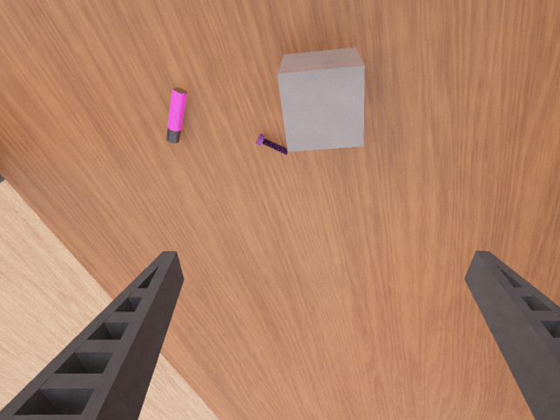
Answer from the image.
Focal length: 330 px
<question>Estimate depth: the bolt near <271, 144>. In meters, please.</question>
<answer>0.279 meters</answer>
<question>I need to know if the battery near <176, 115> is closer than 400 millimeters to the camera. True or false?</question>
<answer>true</answer>
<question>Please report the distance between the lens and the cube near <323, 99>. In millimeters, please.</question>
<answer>207 millimeters</answer>
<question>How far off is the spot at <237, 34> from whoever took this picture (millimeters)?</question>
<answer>238 millimeters</answer>
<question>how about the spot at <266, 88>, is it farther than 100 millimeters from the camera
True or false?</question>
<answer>true</answer>
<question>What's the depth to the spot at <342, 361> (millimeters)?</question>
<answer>483 millimeters</answer>
